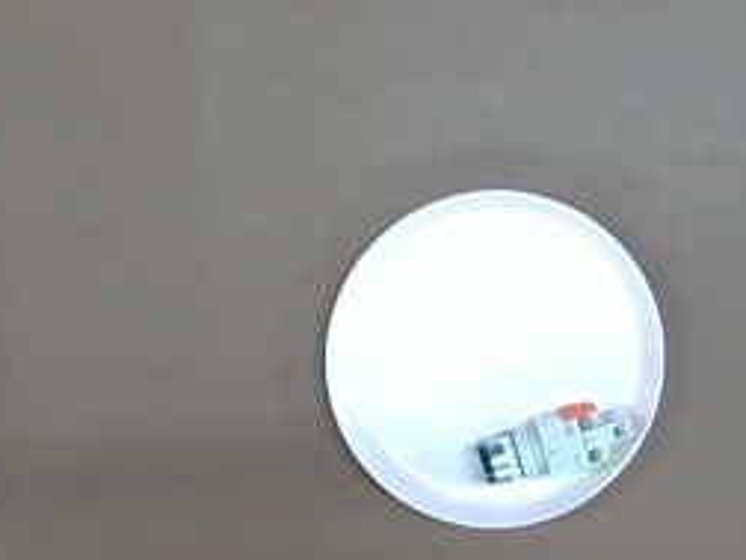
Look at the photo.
The white plate located at column 492, row 309 is roughly 18.5 cm across.
